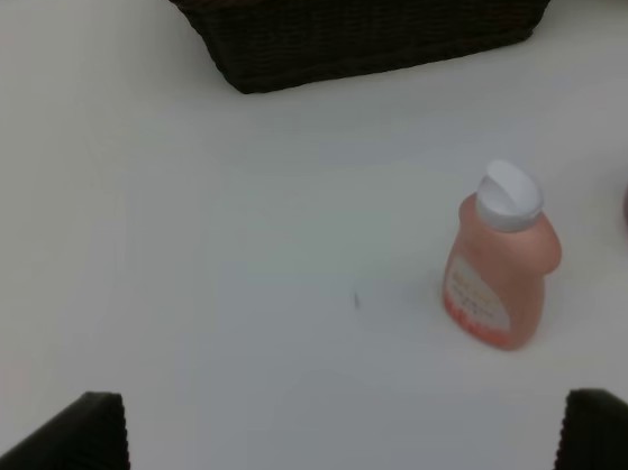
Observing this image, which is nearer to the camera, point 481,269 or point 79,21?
point 481,269

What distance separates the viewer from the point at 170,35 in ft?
1.772

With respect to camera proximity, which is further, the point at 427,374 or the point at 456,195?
the point at 456,195

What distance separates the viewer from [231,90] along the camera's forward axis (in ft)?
1.644

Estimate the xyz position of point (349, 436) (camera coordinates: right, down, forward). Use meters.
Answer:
(0.018, 0.103, 0.345)

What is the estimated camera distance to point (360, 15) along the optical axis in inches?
17.75

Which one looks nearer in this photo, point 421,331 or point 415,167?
point 421,331

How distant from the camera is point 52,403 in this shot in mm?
364

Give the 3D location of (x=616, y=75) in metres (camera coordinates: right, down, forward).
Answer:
(0.217, -0.114, 0.492)

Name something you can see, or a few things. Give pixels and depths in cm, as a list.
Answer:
- bottle (499, 270): 31.6 cm
- dark basket (353, 31): 46.2 cm

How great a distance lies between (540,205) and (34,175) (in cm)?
32.9

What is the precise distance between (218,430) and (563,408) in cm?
17.7

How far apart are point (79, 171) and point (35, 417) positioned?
0.171m

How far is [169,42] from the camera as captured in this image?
53.6cm

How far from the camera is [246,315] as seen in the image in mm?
389

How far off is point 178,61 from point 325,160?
0.497ft

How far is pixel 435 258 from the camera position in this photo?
40.6 cm

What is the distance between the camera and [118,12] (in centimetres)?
55.9
